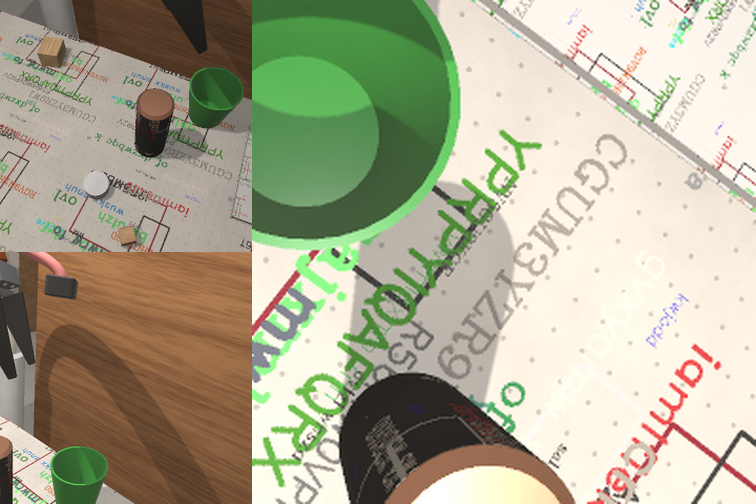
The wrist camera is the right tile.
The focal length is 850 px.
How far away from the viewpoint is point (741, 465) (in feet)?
1.189

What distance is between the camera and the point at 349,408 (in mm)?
317

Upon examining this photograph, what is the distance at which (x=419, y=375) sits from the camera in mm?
314

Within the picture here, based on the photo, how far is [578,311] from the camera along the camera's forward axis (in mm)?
345

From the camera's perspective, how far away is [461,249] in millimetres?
333

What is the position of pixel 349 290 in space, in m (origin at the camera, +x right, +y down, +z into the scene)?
(-0.058, 0.015, 0.323)

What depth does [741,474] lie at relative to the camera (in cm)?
36.3

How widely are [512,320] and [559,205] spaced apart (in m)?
0.050

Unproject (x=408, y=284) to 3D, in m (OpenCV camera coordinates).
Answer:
(-0.037, 0.013, 0.328)

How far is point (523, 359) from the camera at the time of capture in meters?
0.339

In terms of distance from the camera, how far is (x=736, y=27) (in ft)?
1.134

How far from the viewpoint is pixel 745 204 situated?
36.2 cm

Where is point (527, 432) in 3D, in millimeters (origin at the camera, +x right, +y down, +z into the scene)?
(10, 73, 339)
